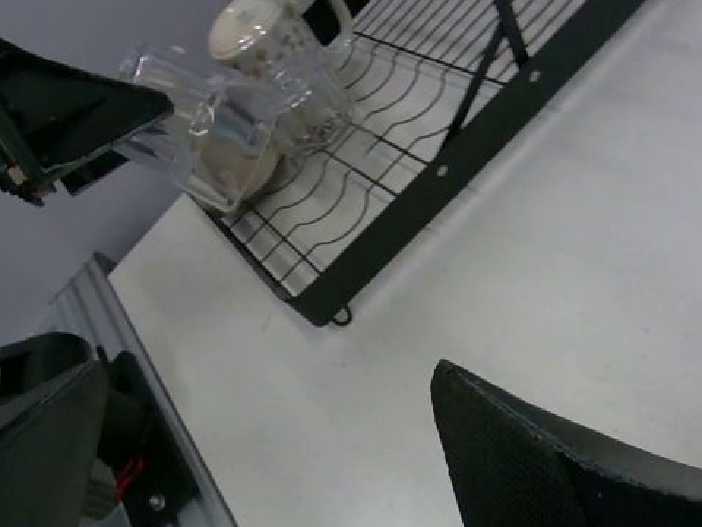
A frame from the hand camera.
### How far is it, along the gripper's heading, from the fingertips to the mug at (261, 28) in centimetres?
About 41 cm.

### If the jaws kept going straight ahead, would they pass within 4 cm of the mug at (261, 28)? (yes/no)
No.

